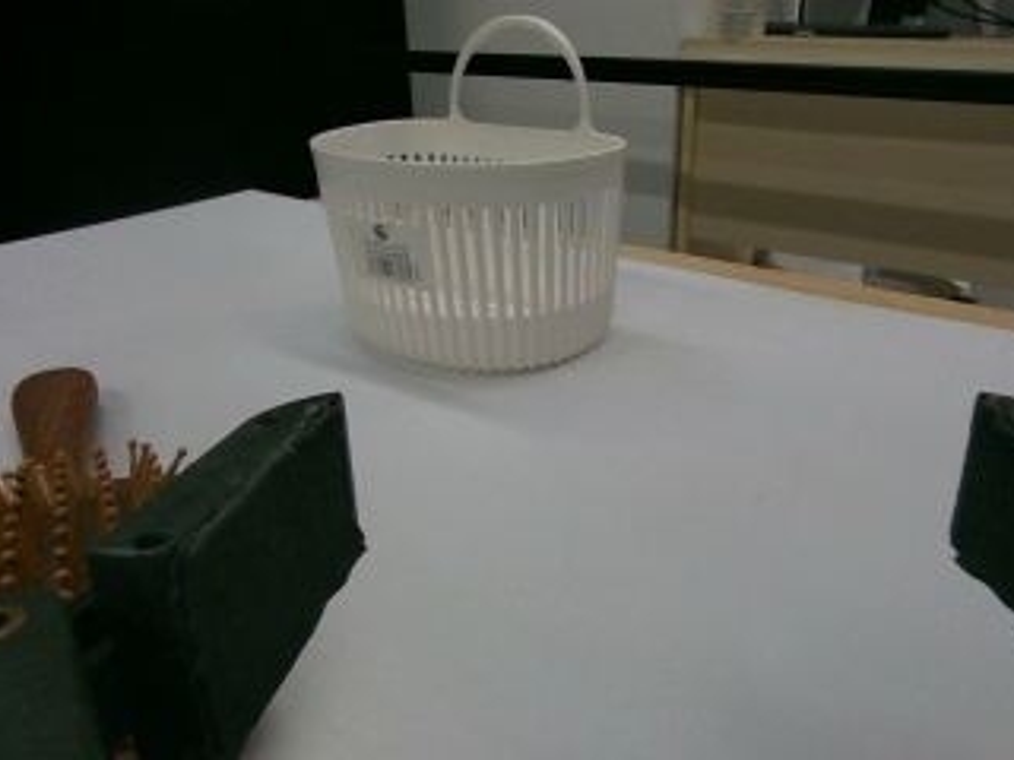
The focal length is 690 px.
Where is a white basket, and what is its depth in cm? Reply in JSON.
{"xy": [473, 207], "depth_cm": 28.9}
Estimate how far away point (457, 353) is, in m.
0.325
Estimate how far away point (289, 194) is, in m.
1.606
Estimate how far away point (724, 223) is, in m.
1.536
